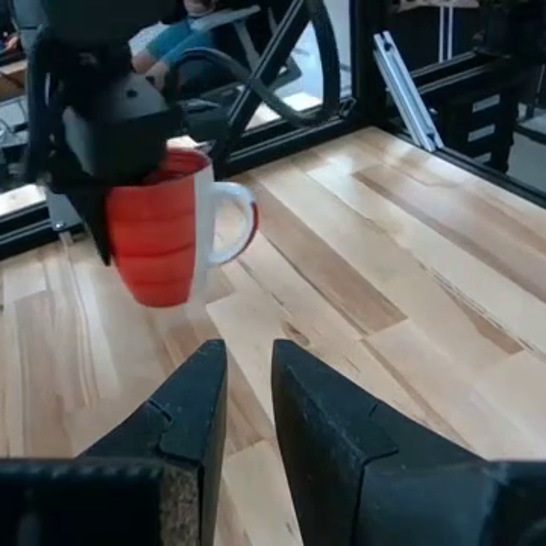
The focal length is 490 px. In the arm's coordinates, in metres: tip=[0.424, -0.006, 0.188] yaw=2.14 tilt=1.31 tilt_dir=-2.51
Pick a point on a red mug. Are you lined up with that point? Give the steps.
Red mug: pixel (166, 225)
Going straight down, the gripper lands: below the image
Gap right in the image ≈ -0.056 m
Gap up in the image ≈ 0.204 m
Image right, in the arm's axes = (cos(yaw), sin(yaw)) = (cos(2.14), sin(2.14)) = (-0.539, 0.842)
Image up, in the arm's axes = (-sin(yaw), cos(yaw)) = (-0.842, -0.539)
Move = gap right × image right + gap up × image up = -0.056 × (-0.539, 0.842) + 0.204 × (-0.842, -0.539) = (-0.142, -0.157) m
Goal = tip + move = (0.424, -0.006) + (-0.142, -0.157) = (0.282, -0.163) m
Length of the move = √((-0.142)² + (-0.157)²) = 0.212 m
Lined up (within 0.02 m)? 0.212 ≥ 0.02, so no
